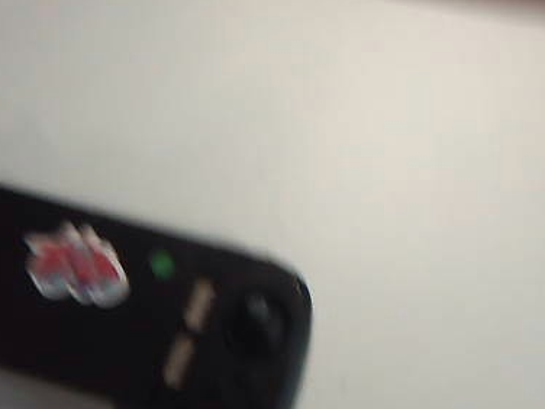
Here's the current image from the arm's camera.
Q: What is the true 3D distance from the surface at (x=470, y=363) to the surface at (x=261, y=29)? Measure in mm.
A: 212 mm
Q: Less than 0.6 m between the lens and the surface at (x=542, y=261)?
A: Yes
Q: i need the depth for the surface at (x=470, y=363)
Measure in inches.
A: 11.9 in
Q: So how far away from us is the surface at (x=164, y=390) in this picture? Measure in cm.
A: 27.8 cm
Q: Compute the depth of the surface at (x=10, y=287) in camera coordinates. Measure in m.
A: 0.306 m
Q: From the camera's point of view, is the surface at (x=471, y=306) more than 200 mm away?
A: Yes
